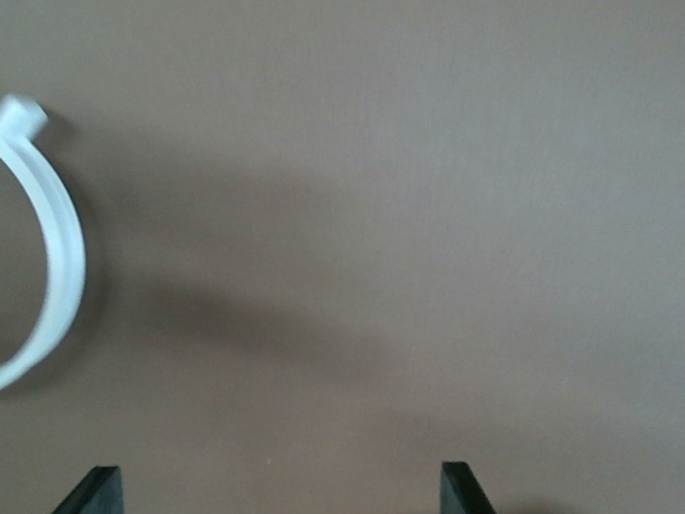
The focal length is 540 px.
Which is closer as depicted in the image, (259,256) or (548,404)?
(259,256)

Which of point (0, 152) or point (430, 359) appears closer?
point (0, 152)

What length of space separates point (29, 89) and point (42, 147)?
29 millimetres

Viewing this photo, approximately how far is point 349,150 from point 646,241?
16.8cm

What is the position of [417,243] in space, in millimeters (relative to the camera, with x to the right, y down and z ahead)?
(40, -7, 290)

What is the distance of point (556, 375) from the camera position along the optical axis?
1.009 ft

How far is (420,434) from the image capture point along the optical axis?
12.21 inches

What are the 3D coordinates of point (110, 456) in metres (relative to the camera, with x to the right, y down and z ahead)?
(-0.135, 0.116, 0.303)

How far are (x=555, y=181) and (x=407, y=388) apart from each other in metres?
0.137

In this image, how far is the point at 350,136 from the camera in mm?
277

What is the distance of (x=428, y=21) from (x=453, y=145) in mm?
61

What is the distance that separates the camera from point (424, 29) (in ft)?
0.886

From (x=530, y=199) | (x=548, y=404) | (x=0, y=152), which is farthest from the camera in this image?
(x=548, y=404)

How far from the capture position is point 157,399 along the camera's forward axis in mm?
298

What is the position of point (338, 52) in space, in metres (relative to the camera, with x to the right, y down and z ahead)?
(-0.002, -0.102, 0.270)

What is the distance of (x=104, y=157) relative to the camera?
10.72 inches

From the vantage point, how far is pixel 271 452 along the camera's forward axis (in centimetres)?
30.8

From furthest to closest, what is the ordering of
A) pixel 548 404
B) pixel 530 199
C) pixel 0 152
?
pixel 548 404 → pixel 530 199 → pixel 0 152

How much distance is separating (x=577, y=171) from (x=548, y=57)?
0.060 meters

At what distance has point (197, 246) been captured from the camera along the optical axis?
0.929 ft

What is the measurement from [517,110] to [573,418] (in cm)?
17.7

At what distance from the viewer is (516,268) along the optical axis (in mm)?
295

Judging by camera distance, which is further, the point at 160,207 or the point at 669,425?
the point at 669,425
